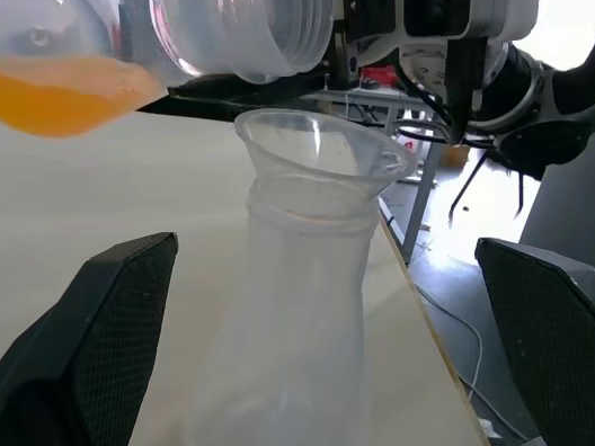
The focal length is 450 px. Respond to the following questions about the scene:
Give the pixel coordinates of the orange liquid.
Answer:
(43, 90)

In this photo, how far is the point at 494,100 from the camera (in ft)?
1.097

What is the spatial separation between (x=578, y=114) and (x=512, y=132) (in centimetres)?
4.7

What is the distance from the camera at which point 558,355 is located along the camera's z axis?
7.2 cm

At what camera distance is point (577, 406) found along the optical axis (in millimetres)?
67

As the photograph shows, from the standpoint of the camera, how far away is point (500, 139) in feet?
1.199

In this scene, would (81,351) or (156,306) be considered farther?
(156,306)

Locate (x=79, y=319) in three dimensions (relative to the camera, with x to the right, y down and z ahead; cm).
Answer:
(-3.0, 1.3, 6.2)

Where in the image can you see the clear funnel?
(319, 160)

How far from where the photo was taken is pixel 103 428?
65mm

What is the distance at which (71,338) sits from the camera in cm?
5.9

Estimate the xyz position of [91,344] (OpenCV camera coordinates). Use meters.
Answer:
(-0.029, 0.017, 0.062)

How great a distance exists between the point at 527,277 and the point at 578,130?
1.070 ft

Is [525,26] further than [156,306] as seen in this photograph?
Yes

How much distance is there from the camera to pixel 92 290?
0.219 feet

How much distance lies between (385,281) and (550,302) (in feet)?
1.070

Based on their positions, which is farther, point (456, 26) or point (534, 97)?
point (534, 97)

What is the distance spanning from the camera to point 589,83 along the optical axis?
1.064 ft

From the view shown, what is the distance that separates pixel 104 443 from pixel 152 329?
2.4cm
